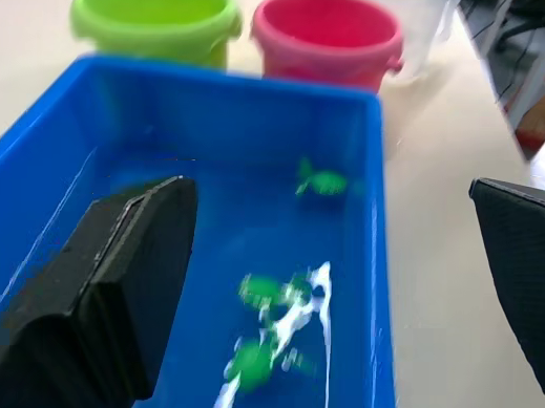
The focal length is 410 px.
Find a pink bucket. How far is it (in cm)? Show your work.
Position in the image: (306, 52)
Edge pixels: (252, 27), (402, 48)
Size in the image = √((402 − 252)² + (48 − 27)²) = 151 px
Actual size ≈ 10.5 cm
Depth = focal length × actual size ÷ size in the image = 410 × 10.5 ÷ 151 = 28.5 cm
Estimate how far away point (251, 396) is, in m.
0.183
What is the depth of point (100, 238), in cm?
6.2
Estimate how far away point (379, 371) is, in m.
0.147
